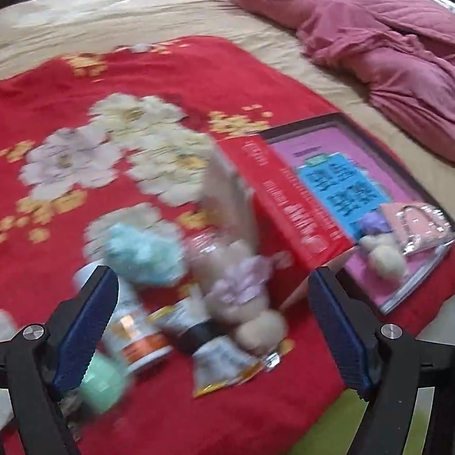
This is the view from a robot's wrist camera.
The way the purple-and-cream plush must go, vertically in the frame, to land at the bottle is down.
Horizontal move in the image needed to bring the purple-and-cream plush to the bottle: left.
Sliding the bottle over to the light blue fluffy toy would move it in the image in this vertical direction: up.
If the purple-and-cream plush were picked up and set down at the light blue fluffy toy, it would have traveled across the image to the left.
